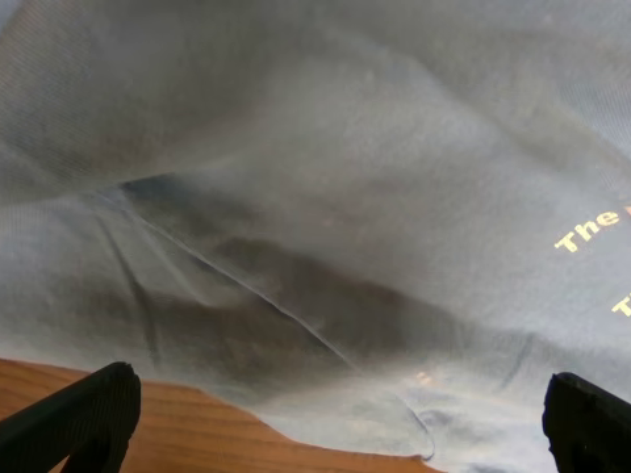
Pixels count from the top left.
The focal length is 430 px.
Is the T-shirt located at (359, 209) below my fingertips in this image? No.
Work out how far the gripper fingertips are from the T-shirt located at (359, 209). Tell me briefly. 2.5 in away.
